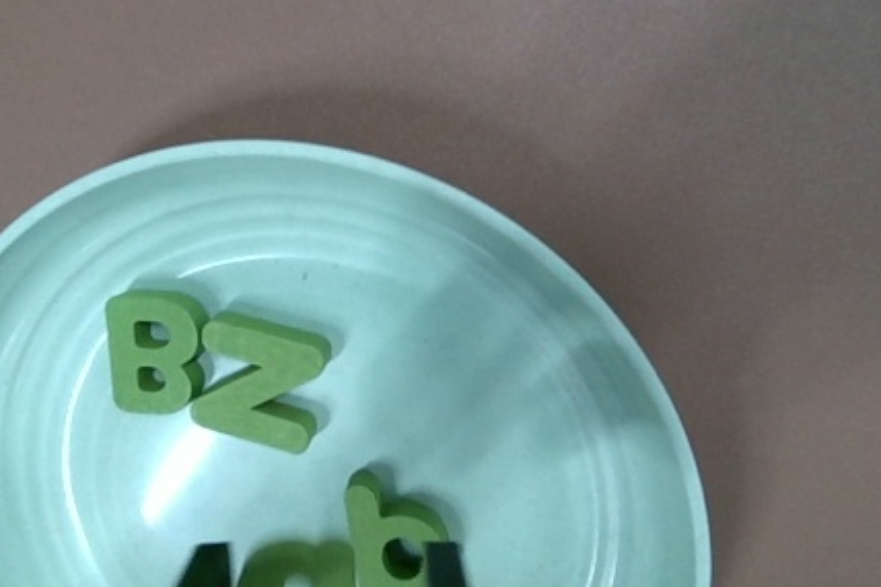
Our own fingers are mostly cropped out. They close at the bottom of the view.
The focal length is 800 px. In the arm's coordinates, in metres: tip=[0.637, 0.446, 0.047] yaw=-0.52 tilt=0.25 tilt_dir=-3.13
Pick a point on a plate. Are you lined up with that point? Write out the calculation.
Plate: pixel (482, 400)
Spot straight below the gripper: (366, 492)
Error right in the picture ≈ 0.028 m
Error up in the picture ≈ 0.024 m
Picture right, in the arm's axes = (cos(yaw), sin(yaw)) = (cos(-0.52), sin(-0.52)) = (0.868, -0.497)
Picture up, in the arm's axes = (-sin(yaw), cos(yaw)) = (0.497, 0.868)
Move = error right * picture right + error up * picture up = 0.028 * (0.868, -0.497) + 0.024 * (0.497, 0.868) = (0.036, 0.007) m
Goal = tip + move = (0.637, 0.446) + (0.036, 0.007) = (0.673, 0.453) m
Length of the move = sqrt(0.036^2 + 0.007^2) = 0.037 m
Lined up (within 0.02 m)? 0.037 >= 0.02, so no
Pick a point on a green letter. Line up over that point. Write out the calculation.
Green letter: pixel (390, 532)
Spot straight below the gripper: (366, 492)
Error right in the picture ≈ 0.006 m
Error up in the picture ≈ -0.010 m
Picture right, in the arm's axes = (cos(yaw), sin(yaw)) = (cos(-0.52), sin(-0.52)) = (0.868, -0.497)
Picture up, in the arm's axes = (-sin(yaw), cos(yaw)) = (0.497, 0.868)
Move = error right * picture right + error up * picture up = 0.006 * (0.868, -0.497) + (-0.010) * (0.497, 0.868) = (0.000, -0.012) m
Goal = tip + move = (0.637, 0.446) + (0.000, -0.012) = (0.637, 0.434) m
Length of the move = sqrt(0.000^2 + (-0.012)^2) = 0.012 m
Lined up before the move (within 0.02 m)? 0.012 < 0.02, so yes
